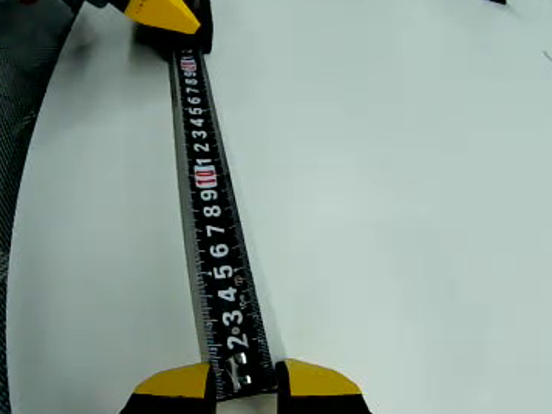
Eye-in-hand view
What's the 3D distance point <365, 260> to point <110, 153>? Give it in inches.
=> Approximately 5.9 inches.
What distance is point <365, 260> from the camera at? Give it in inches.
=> Estimated at 5.8 inches.
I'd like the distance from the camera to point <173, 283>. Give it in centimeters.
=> I'd say 13.9 centimeters.
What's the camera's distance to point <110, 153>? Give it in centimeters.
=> That's 17.1 centimeters.
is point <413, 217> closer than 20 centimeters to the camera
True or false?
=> True
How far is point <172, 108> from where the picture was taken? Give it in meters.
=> I'd say 0.188 meters.
